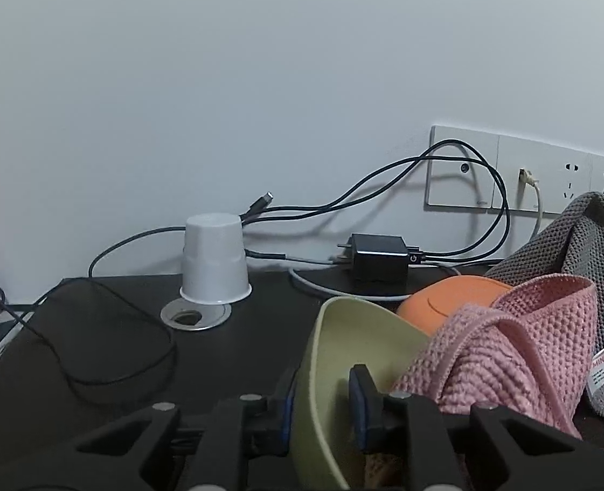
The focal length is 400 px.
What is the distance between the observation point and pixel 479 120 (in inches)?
16.79

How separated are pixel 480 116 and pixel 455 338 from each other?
1.270 ft

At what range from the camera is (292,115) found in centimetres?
40.6

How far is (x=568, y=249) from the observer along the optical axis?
289mm

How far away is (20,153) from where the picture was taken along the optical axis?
37.3 cm

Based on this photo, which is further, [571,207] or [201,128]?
[201,128]

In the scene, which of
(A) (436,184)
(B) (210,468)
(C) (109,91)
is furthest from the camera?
(A) (436,184)

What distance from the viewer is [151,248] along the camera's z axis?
1.396 feet

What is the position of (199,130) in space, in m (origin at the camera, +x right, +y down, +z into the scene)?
(-0.107, -0.121, 0.399)

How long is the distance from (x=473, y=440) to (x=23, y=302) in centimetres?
52.5

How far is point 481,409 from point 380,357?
92mm

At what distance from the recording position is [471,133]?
16.73 inches

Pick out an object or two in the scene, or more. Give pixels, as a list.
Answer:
- green bowl (356,341)

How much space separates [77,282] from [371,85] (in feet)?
1.250

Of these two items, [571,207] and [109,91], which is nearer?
[571,207]

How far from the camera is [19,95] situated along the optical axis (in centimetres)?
35.3

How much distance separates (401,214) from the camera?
0.452m

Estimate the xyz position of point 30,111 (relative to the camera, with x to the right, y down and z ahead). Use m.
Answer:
(-0.309, -0.159, 0.361)
